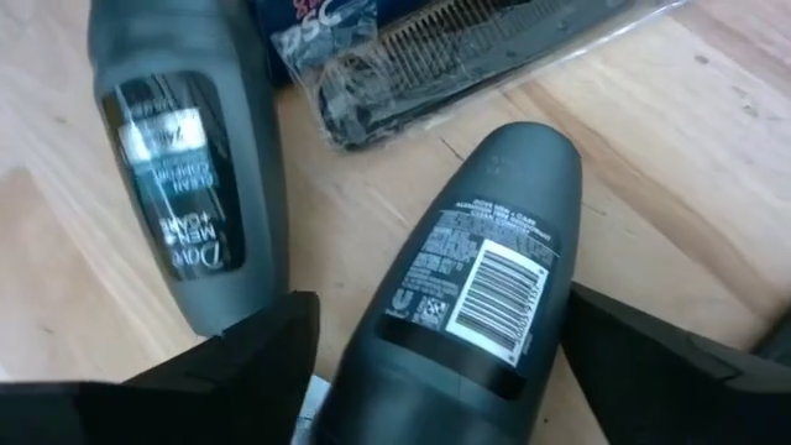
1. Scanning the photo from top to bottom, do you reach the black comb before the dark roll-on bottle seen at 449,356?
Yes
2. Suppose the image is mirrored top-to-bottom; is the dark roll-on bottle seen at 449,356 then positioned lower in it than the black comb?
No
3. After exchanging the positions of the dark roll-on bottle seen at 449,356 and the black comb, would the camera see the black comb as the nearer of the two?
Yes
